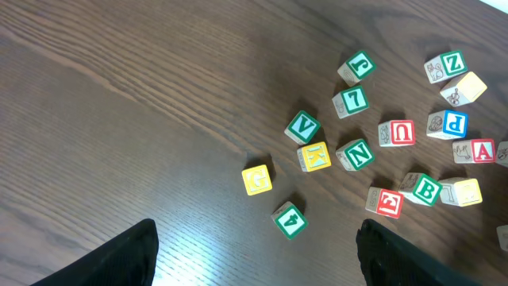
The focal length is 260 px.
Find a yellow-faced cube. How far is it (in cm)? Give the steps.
Pixel: (256, 175)
Edges: (244, 183), (269, 176)
Apparent span = sqrt((269 - 244)^2 + (183 - 176)^2) = 26 px
Actual span ≈ 3.1 cm
Distance = focal length * actual span / apparent span = 260 * 3.1 / 26 = 31.0 cm
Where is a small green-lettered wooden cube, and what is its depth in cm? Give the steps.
Pixel: (288, 218)
Edges: (279, 208), (299, 232)
Apparent span = sqrt((299 - 279)^2 + (232 - 208)^2) = 31 px
Actual span ≈ 3.5 cm
Distance = focal length * actual span / apparent span = 260 * 3.5 / 31 = 29.4 cm
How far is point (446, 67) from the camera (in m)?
0.326
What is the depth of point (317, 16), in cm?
35.8
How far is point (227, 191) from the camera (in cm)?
33.1
